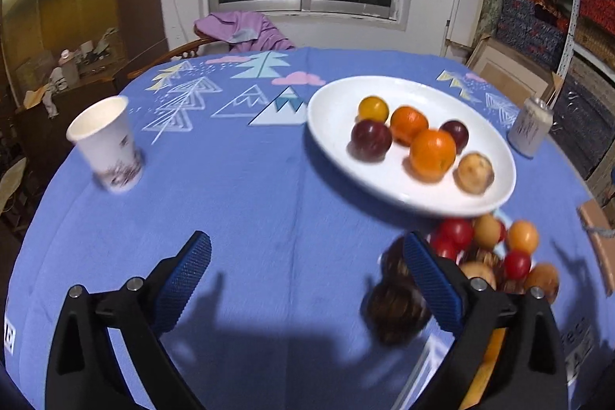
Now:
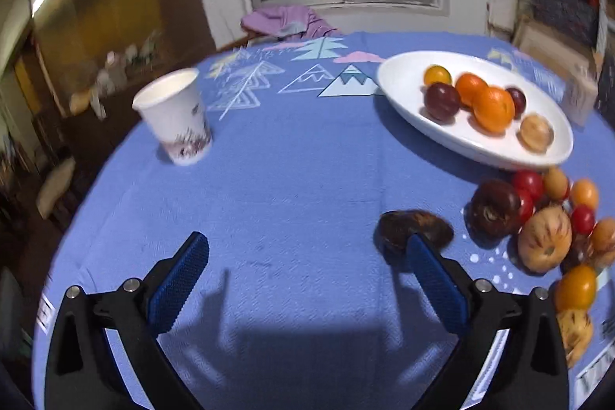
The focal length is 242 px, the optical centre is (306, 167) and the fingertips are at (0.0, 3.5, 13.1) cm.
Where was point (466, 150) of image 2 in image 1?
[390, 199]
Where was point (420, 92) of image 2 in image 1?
[353, 124]
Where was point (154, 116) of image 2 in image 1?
[86, 146]
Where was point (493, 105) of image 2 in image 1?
[426, 151]
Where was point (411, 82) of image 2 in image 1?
[346, 111]
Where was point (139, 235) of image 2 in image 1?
[79, 266]
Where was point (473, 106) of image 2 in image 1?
[409, 142]
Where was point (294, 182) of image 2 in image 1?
[212, 222]
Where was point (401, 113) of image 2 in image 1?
[324, 155]
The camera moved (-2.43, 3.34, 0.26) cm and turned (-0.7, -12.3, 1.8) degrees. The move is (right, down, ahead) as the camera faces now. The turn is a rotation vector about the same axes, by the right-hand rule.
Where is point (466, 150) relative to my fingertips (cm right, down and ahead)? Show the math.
Match in image 1: (390, 199)
Lens distortion: too large to triangulate
Depth by eye ≈ 15.6 cm
Right of the camera ≈ 12.2 cm
Down from the camera ≈ -1.3 cm
From the fingertips = (right, down, depth) − fingertips = (12.2, -1.3, 15.6) − (0.0, 3.5, 13.1) = (12.2, -4.8, 2.5) cm
If I closed now, would that point be between the fingertips? no
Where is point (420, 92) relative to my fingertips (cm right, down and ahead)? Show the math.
Match in image 1: (353, 124)
Lens distortion: too large to triangulate
Depth by eye ≈ 26.2 cm
Right of the camera ≈ 13.9 cm
Down from the camera ≈ -9.1 cm
From the fingertips = (right, down, depth) − fingertips = (13.9, -9.1, 26.2) − (0.0, 3.5, 13.1) = (13.9, -12.6, 13.1) cm
If I closed now, would that point be between the fingertips? no
